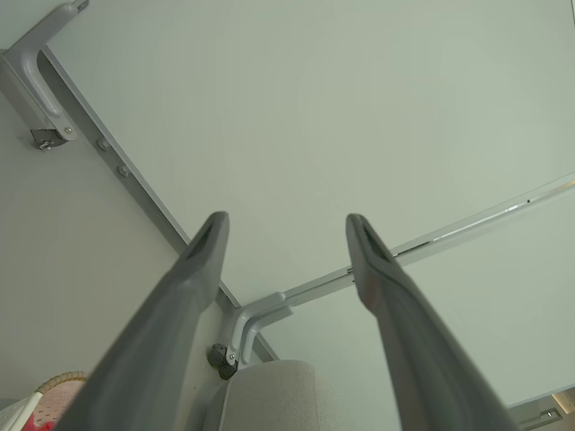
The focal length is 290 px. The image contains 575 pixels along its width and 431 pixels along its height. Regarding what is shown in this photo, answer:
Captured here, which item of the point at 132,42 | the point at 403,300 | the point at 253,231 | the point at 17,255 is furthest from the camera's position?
the point at 253,231

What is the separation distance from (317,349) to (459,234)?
0.64 m

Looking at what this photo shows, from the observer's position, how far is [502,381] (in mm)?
1215

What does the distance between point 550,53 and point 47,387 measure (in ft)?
3.73

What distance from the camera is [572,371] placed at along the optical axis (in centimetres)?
120.9

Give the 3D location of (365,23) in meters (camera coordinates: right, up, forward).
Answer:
(0.175, 0.431, 0.638)

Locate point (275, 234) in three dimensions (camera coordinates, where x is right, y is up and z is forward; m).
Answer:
(-0.037, -0.056, 0.893)

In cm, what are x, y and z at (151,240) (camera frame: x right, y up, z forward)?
(-40.0, -7.3, 85.1)

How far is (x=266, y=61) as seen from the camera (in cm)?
67.3

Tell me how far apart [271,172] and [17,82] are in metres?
0.60

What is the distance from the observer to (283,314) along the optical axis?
101.9cm

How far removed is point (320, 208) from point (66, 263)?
2.059ft

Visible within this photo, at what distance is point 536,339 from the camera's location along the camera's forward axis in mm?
1112

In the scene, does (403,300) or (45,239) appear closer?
(403,300)

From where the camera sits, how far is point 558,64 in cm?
67.9

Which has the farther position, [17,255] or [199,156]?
[199,156]

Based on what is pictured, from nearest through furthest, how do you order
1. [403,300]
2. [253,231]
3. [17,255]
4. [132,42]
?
[403,300], [17,255], [132,42], [253,231]

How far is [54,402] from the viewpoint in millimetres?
377

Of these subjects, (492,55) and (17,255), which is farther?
(492,55)

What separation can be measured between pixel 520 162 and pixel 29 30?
1.19 m

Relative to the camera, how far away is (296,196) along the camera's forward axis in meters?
0.84

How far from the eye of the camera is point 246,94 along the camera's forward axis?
0.71m

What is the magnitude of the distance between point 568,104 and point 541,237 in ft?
1.32
